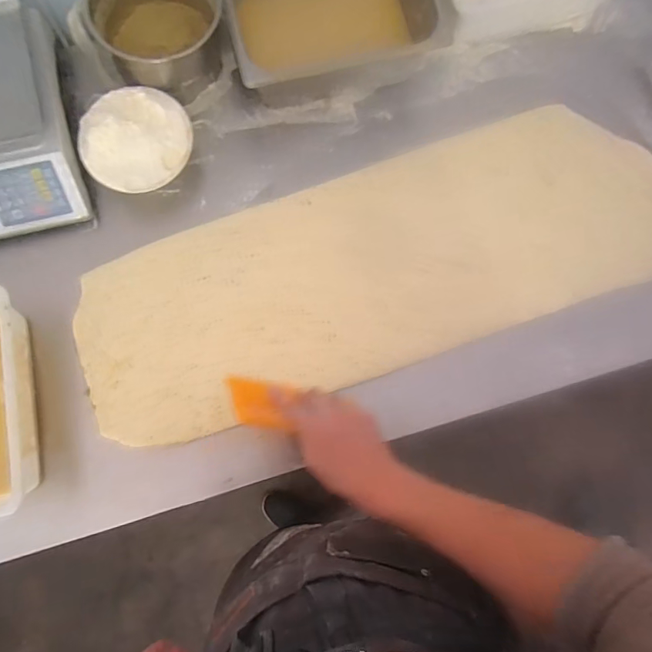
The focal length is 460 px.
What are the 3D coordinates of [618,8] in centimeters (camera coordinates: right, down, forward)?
(53.3, -57.8, 92.4)

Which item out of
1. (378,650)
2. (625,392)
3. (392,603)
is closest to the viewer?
(378,650)

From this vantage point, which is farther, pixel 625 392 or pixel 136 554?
pixel 625 392

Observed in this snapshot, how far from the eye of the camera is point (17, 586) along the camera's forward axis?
1323 millimetres

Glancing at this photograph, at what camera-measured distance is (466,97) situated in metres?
0.85

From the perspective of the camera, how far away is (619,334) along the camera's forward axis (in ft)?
2.54

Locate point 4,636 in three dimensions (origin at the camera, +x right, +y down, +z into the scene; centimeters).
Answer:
(-103.0, 99.2, 133.4)

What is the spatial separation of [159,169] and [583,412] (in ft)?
5.00

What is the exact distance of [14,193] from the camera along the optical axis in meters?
0.69

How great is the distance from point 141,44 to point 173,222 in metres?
0.30

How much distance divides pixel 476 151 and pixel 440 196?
0.11m

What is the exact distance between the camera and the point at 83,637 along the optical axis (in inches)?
53.68

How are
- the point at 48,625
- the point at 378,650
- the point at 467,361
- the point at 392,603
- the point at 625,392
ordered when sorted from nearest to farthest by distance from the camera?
the point at 378,650 < the point at 392,603 < the point at 467,361 < the point at 48,625 < the point at 625,392

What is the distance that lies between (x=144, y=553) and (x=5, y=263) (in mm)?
1084

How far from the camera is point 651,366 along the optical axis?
160.1 cm

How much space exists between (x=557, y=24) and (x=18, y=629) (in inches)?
83.12

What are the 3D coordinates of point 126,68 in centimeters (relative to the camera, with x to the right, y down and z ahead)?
(-31.7, -40.4, 74.0)

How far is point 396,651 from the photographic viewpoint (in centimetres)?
32.8

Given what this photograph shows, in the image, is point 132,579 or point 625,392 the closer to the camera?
point 132,579

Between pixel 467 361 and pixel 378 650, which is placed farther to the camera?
pixel 467 361

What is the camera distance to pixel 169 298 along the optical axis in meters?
0.71

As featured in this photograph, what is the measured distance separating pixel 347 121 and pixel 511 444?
118.1 cm

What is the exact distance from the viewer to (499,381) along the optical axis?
752 millimetres
